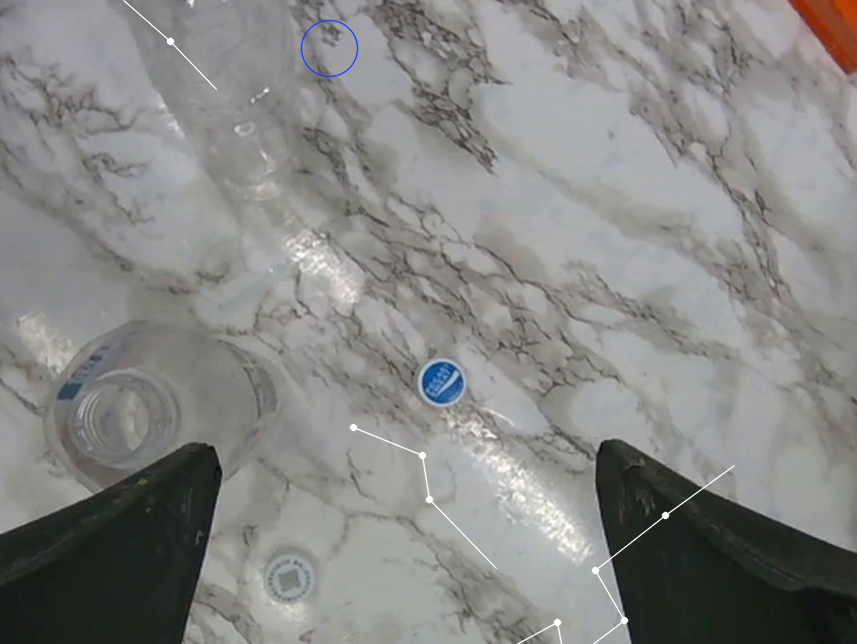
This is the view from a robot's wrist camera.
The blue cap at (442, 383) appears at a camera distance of 402 mm.
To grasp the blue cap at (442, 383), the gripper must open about 30 mm.
